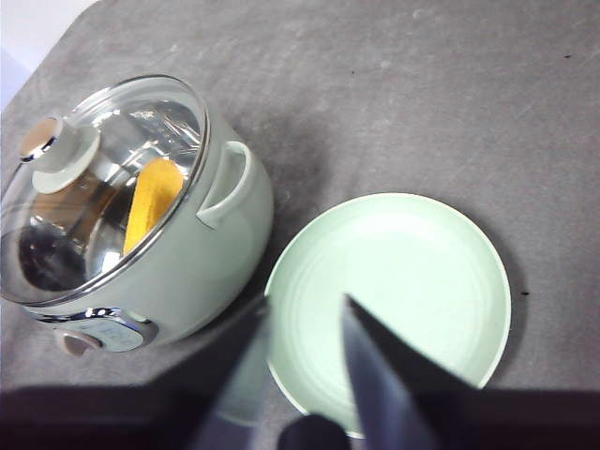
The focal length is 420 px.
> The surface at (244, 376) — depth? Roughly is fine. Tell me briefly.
The depth is 9 cm.
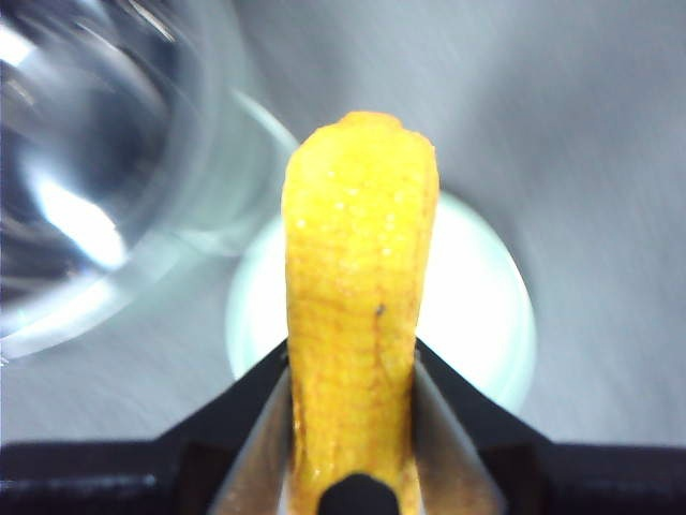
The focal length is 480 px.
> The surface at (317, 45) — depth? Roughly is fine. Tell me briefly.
The depth is 33 cm.
